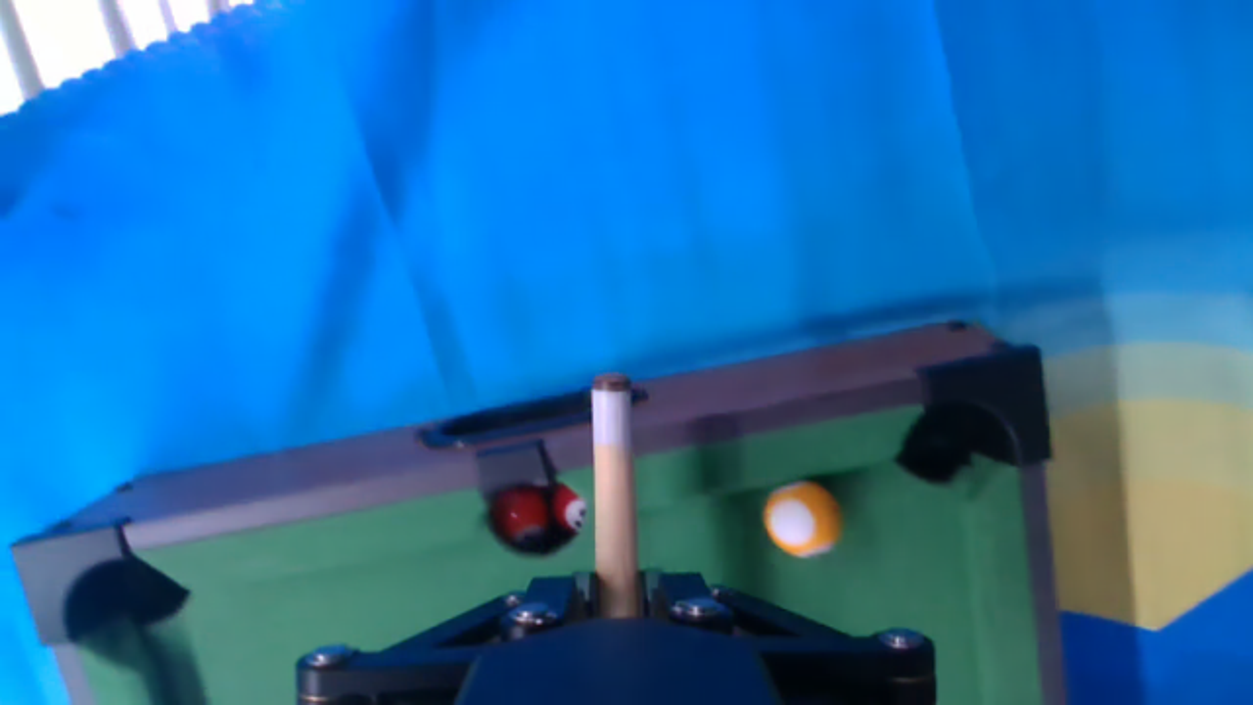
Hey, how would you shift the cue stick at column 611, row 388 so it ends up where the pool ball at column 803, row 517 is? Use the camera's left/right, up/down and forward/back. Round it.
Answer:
right by 6 cm, down by 5 cm and forward by 12 cm
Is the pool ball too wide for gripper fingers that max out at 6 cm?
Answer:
no
